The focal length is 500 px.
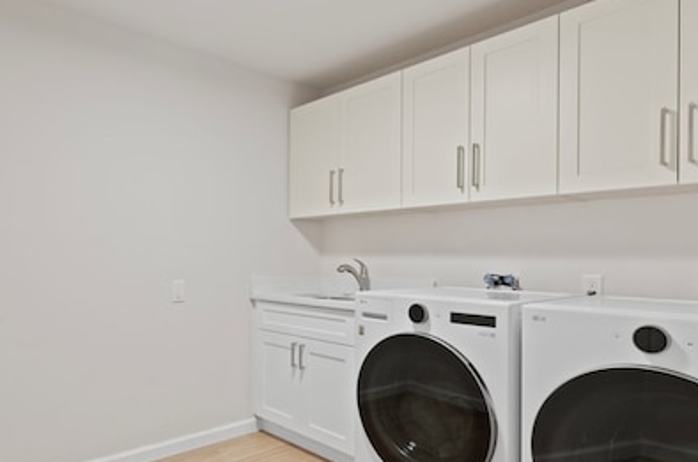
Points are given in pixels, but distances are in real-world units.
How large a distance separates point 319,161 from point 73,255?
1.52 m

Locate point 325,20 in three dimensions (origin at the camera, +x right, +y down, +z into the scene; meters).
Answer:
(-0.14, -1.01, 2.49)

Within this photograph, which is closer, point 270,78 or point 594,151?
point 594,151

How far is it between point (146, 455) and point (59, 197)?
1.39 meters

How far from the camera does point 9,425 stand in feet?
6.44

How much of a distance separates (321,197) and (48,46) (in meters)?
1.63

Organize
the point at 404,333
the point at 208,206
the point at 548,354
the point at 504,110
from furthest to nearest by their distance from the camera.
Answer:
the point at 208,206, the point at 504,110, the point at 404,333, the point at 548,354

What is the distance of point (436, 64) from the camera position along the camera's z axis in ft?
8.40

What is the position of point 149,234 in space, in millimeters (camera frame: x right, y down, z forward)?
(-1061, 19, 2510)

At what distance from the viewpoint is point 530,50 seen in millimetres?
2261

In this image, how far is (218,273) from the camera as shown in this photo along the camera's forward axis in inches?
111

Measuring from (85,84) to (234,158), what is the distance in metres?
0.91

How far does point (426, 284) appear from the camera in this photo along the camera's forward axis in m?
2.87

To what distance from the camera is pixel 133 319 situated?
2.43 m

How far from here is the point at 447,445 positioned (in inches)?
71.2

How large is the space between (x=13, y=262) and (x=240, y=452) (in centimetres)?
153

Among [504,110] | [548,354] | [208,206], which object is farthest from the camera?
[208,206]

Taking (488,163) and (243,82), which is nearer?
(488,163)

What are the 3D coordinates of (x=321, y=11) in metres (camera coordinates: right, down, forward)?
(-0.15, -1.02, 2.40)

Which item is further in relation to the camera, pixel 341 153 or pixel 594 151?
pixel 341 153

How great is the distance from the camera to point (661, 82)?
195cm

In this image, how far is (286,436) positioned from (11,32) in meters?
2.48

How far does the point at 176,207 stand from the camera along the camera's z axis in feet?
8.62
